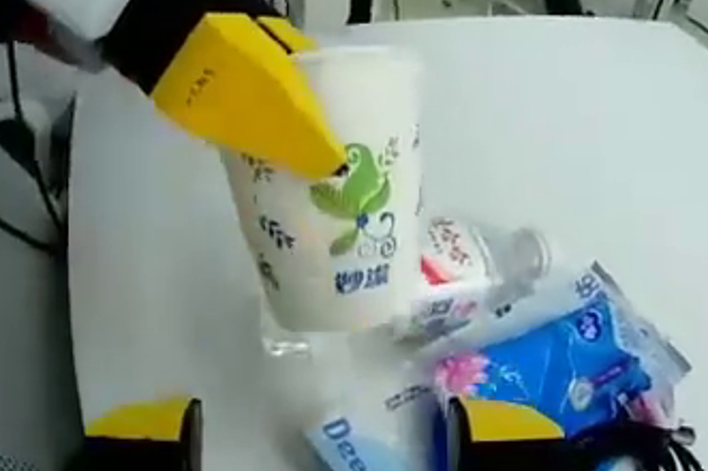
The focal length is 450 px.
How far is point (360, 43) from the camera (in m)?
0.486
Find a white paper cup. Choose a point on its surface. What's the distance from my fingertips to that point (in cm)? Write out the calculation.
Where the fingertips would meet: at (347, 384), depth ≈ 12.8 cm
White paper cup: at (330, 242), depth ≈ 12.0 cm
Forward = object depth − fingertip depth = 12.0 − 12.8 = -0.8 cm
Right of the fingertips ≈ -0.6 cm
Down from the fingertips ≈ -4.4 cm
Distance = √(forward² + right² + down²) = √((-0.8)² + (-0.6)² + (-4.4)²) = 4.5 cm
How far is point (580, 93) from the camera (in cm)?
44.2
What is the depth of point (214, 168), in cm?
33.3
